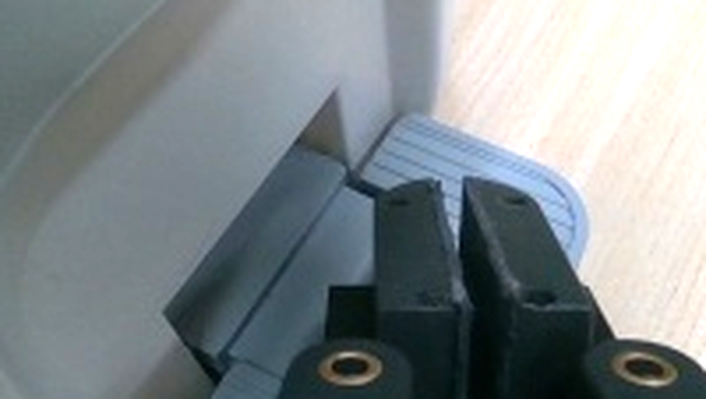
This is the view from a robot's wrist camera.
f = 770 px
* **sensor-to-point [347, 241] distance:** 4.3 inches
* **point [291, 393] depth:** 2.5 inches
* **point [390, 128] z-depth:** 4.8 inches
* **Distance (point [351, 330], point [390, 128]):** 1.9 inches
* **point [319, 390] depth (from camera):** 2.6 inches
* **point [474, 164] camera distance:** 4.6 inches
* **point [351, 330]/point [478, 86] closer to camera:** point [351, 330]
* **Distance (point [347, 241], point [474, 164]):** 0.9 inches
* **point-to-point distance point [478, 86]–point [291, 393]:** 4.0 inches
